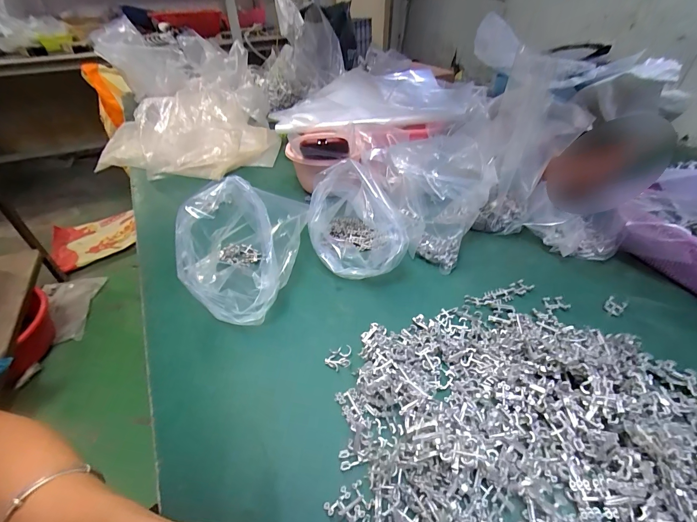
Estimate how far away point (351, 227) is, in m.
0.41
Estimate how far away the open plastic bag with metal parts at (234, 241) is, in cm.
42.1
